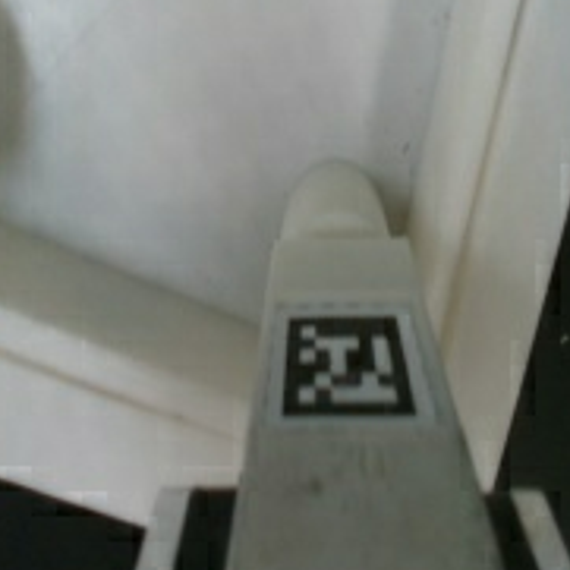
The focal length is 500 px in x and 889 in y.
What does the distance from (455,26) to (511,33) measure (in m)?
0.021

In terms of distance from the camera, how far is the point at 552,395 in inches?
6.30

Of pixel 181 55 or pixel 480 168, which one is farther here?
pixel 181 55

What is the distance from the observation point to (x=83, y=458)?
5.39 inches

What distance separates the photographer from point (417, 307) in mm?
90

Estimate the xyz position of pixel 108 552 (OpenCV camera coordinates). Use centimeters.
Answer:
(-6.1, 5.2, 17.8)

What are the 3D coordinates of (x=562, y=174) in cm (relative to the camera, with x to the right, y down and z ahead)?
(6.6, -1.5, 11.4)

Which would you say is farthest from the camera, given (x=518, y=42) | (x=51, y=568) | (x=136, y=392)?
(x=51, y=568)

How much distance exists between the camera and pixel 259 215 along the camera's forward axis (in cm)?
14.7

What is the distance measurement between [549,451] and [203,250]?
0.121 metres

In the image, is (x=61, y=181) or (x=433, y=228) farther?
(x=61, y=181)

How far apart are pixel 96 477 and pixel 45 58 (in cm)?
6.5

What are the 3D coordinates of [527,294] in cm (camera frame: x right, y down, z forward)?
(6.1, 0.1, 12.1)

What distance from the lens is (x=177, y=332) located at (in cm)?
14.3

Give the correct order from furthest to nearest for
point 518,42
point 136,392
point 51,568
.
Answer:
point 51,568 → point 136,392 → point 518,42

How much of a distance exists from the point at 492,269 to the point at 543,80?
1.08 inches

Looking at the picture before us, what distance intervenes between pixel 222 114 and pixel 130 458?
0.058 metres

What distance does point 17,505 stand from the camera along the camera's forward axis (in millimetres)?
174

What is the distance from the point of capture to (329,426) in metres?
0.072

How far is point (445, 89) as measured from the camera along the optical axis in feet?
0.419

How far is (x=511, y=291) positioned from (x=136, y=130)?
0.340 ft

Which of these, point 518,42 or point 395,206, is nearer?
point 518,42

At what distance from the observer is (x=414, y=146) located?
14.1cm
